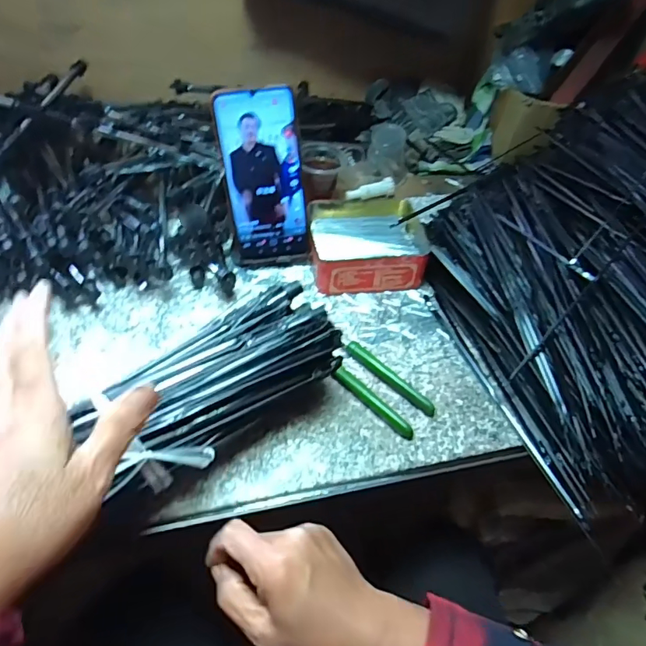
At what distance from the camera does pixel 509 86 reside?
0.693 metres

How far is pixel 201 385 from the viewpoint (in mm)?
340

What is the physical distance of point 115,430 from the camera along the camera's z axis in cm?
24.7

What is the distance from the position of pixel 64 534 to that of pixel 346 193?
54.8 cm

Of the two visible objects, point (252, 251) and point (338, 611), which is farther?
point (252, 251)

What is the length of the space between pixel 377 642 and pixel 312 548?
65 millimetres

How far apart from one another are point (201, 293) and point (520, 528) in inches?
30.85

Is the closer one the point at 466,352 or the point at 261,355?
the point at 261,355

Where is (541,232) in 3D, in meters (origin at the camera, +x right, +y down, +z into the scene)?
(0.223, -0.093, 0.494)

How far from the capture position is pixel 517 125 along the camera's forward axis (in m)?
0.708

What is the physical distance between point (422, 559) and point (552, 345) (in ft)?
1.087

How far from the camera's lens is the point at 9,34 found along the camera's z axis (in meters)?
0.631

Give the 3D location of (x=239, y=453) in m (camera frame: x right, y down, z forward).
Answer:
(-0.069, 0.107, 0.399)

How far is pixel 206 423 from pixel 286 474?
0.088 meters

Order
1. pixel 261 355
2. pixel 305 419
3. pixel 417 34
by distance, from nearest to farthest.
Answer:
1. pixel 261 355
2. pixel 305 419
3. pixel 417 34

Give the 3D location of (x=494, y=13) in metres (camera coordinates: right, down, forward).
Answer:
(0.262, -0.471, 0.737)

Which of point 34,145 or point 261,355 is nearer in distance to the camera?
point 261,355

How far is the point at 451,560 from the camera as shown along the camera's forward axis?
0.584 m

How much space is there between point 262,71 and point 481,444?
2.009 feet

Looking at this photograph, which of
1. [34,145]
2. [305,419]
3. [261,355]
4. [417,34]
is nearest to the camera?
[261,355]

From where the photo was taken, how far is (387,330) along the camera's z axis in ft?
1.618

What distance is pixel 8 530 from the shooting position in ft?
0.667

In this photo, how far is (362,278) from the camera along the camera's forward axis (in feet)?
1.668
